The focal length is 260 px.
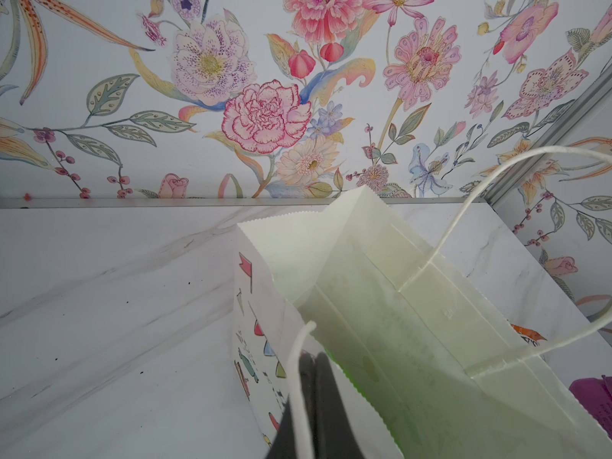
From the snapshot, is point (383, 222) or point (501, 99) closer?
point (383, 222)

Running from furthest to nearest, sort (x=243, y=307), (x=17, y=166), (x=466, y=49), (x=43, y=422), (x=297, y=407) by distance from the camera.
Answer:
(x=466, y=49), (x=17, y=166), (x=43, y=422), (x=243, y=307), (x=297, y=407)

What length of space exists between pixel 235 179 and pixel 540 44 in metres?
0.65

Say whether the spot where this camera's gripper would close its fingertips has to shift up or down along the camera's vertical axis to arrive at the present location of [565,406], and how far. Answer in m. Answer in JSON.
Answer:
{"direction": "down", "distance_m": 0.046}

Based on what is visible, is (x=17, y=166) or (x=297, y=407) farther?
(x=17, y=166)

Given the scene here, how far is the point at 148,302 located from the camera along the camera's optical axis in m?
0.38

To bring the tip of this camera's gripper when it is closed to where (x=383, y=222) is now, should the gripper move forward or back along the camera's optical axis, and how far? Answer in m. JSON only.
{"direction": "forward", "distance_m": 0.110}

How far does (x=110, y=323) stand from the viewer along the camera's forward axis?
34.9 cm

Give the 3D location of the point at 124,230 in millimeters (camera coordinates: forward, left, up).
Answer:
(432, 297, -2)

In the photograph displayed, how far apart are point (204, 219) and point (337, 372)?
427mm

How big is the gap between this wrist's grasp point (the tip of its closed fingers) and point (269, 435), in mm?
235

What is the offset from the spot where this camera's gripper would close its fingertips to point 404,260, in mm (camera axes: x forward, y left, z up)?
(104, -74, 26)

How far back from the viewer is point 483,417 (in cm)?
17.8

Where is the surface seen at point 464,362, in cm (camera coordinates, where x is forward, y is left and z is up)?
(18.4, -11.5, -9.0)

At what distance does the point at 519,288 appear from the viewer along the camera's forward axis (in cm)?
57.3

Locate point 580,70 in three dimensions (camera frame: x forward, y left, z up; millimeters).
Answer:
(543, -611, 331)

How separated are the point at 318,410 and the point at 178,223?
457 millimetres

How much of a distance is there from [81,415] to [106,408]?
22 millimetres

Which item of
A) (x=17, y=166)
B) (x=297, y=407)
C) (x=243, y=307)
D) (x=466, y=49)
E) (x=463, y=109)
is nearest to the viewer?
(x=297, y=407)

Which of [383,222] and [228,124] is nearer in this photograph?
[383,222]

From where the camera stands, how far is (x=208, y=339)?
0.36m

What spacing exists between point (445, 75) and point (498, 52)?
10.9cm

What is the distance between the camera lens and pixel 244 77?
394 millimetres

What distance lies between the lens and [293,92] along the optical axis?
430 millimetres

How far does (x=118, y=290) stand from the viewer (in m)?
0.38

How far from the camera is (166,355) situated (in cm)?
34.2

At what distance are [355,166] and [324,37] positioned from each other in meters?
0.26
